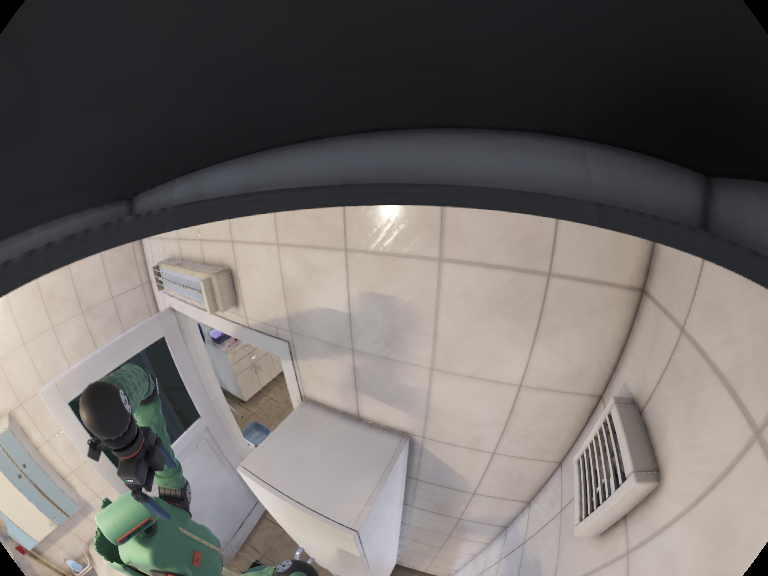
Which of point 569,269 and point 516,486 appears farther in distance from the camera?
point 516,486

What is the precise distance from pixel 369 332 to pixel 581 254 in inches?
18.32

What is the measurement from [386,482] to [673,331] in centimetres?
66.5

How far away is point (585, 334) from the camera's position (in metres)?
0.422

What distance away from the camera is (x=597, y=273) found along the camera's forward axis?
0.381 metres

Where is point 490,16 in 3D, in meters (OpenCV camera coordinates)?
(0.055, -0.141, 0.087)

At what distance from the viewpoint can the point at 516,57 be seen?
0.420 feet

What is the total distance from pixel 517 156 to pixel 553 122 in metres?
0.109

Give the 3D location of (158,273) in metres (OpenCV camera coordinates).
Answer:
(-0.948, -0.061, 0.896)

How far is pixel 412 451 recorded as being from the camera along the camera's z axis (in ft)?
2.373

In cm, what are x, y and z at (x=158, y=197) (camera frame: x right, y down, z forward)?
(-96.7, -38.8, 86.8)

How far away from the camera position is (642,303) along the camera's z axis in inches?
13.59

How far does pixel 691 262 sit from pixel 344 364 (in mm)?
751

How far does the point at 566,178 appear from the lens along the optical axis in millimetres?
356

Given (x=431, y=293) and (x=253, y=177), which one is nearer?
(x=431, y=293)

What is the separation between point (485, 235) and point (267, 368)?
3550 mm

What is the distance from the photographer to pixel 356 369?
68.4cm

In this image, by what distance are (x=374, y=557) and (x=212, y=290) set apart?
1051mm

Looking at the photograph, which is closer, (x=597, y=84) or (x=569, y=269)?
(x=597, y=84)

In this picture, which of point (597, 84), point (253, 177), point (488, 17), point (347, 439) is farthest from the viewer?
point (347, 439)

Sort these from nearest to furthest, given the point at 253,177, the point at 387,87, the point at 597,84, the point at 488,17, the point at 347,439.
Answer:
1. the point at 488,17
2. the point at 597,84
3. the point at 387,87
4. the point at 253,177
5. the point at 347,439

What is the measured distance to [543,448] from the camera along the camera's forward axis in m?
0.540

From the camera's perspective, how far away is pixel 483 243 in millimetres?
454
